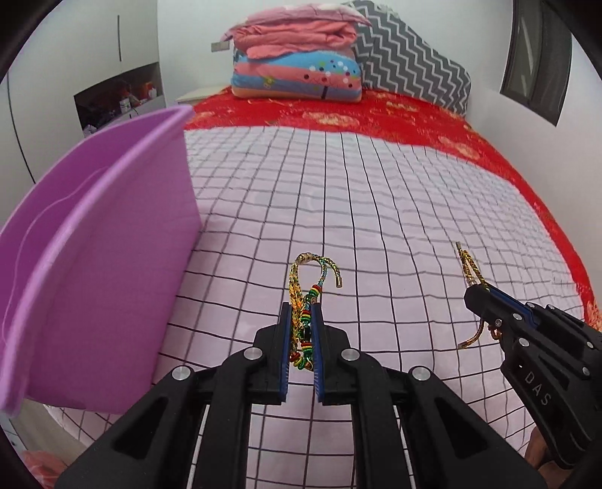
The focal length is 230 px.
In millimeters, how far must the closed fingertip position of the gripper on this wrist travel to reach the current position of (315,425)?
148

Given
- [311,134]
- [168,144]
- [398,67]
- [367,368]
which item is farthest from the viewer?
[398,67]

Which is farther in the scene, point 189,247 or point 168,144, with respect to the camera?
point 189,247

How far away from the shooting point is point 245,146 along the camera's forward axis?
538mm

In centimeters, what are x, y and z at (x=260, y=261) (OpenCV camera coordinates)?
(-5.5, 1.4, 30.9)

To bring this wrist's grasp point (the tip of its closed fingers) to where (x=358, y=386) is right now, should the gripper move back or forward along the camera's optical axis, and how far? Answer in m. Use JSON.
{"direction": "back", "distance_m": 0.071}

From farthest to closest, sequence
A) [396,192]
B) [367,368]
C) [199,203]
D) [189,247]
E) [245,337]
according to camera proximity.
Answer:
[396,192] → [199,203] → [189,247] → [245,337] → [367,368]

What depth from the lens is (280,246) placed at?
32.7 centimetres

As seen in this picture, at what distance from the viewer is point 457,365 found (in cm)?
21.6

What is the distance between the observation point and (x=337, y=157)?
526 mm

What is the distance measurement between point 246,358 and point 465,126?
1741mm

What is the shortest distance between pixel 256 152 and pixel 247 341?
442 millimetres

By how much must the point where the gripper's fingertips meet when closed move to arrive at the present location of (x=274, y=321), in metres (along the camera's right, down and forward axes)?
(-0.031, 0.046, 0.126)

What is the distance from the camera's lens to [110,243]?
0.418 feet

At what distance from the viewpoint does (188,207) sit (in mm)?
279

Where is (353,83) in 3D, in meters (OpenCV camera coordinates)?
(0.236, -0.772, 0.835)

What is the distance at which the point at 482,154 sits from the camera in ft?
2.505

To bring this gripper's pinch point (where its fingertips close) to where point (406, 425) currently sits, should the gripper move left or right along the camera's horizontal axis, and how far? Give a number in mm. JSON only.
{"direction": "right", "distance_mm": 33}

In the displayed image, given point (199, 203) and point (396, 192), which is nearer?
point (199, 203)

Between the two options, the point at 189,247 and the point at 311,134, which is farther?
the point at 311,134

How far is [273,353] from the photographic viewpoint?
76 mm

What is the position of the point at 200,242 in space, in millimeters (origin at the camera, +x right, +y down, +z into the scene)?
(-150, -13, 320)

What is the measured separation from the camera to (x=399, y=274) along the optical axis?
30.9 centimetres

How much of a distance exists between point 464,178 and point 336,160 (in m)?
0.411

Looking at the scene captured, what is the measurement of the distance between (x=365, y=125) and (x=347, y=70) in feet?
1.146

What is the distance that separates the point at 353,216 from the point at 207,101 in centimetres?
113.4

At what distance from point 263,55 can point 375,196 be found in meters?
0.889
